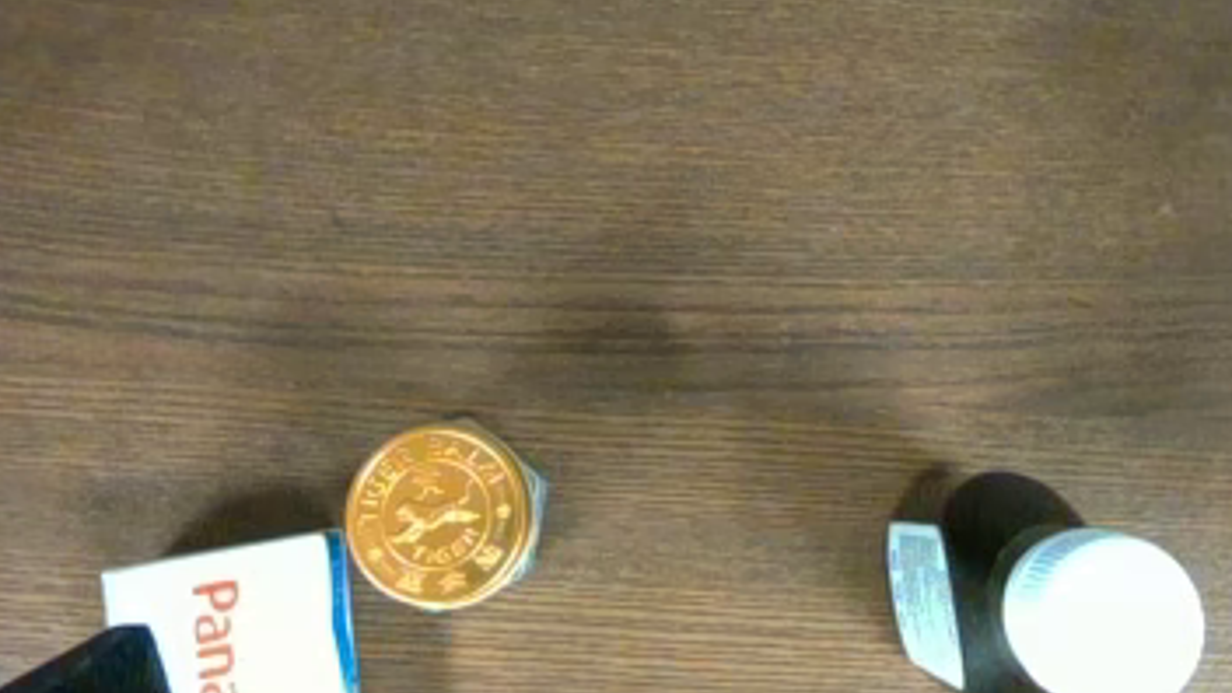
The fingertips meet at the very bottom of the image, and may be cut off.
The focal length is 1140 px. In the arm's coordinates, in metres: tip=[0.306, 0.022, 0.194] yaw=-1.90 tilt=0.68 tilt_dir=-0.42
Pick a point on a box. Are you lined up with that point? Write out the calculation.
Box: at (246, 610)
Spot straight below the gripper: (672, 582)
Offset right in the image ~ -0.097 m
Offset up in the image ~ -0.006 m
Image right, in the arm's axes = (cos(yaw), sin(yaw)) = (cos(-1.90), sin(-1.90)) = (-0.323, -0.946)
Image up, in the arm's axes = (-sin(yaw), cos(yaw)) = (0.946, -0.323)
Move = offset right * image right + offset up * image up = -0.097 * (-0.323, -0.946) + (-0.006) * (0.946, -0.323) = (0.026, 0.094) m
Goal = tip + move = (0.306, 0.022) + (0.026, 0.094) = (0.332, 0.116) m
Distance to move = sqrt(0.026**2 + 0.094**2) = 0.098 m
Lined up (within 0.02 m)? 0.098 >= 0.02, so no
